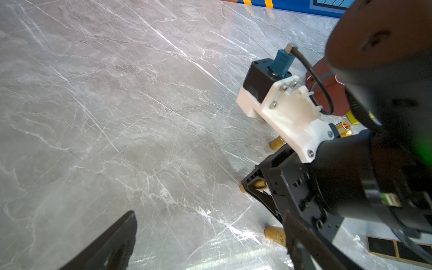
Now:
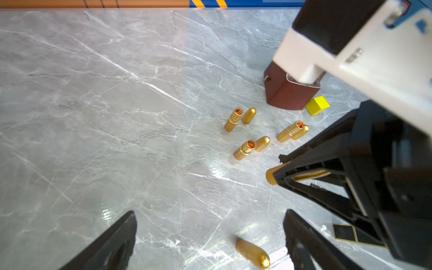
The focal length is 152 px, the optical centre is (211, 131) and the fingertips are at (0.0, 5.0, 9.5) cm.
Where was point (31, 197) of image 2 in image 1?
[85, 140]
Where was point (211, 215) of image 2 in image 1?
[242, 196]
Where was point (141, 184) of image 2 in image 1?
[180, 151]
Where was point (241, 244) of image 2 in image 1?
[272, 231]
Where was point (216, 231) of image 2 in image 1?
[246, 212]
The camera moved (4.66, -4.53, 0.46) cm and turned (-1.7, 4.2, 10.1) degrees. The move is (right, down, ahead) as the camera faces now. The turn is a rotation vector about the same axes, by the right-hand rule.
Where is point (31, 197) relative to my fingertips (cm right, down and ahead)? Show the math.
Match in image 1: (85, 140)
Lens distortion: small
With the camera's turn undone = (85, 140) rotated by (1.7, -4.2, -10.1) degrees = (69, 160)
Parallax in x = 69 - 31 = 38 px
Pixels from centre = 69 - 211 = -142 px
Depth = (focal length * move right - pixels from centre * move ahead) / parallax = (152 * 4.66 - (-142) * 0.46) / 38 = (708.32 - (-65.32)) / 38 = 773.64 / 38 = 20.4 cm
Right of the camera: about -24.2 cm
Down from the camera: about 8.3 cm
Offset = (right, down, depth) - fingertips = (-24.2, 8.3, 20.4) - (0.0, 5.0, 9.5) = (-24.2, 3.3, 10.9) cm
Is that point where the fingertips would close? no
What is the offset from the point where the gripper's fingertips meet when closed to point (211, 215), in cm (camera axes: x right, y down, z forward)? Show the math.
Match in image 1: (242, 196)
Lens distortion: small
With the camera's turn undone = (242, 196) rotated by (1.7, -4.2, -10.1) degrees = (241, 185)
Parallax in x = 241 - 211 = 30 px
Pixels from centre = 241 - 211 = 30 px
Depth = (focal length * move right - pixels from centre * move ahead) / parallax = (152 * 4.66 - 30 * 0.46) / 30 = (708.32 - 13.8) / 30 = 694.52 / 30 = 23.2 cm
Right of the camera: about 0.0 cm
Down from the camera: about 12.1 cm
Offset = (right, down, depth) - fingertips = (0.0, 12.1, 23.2) - (0.0, 5.0, 9.5) = (0.0, 7.1, 13.7) cm
Is that point where the fingertips would close? no
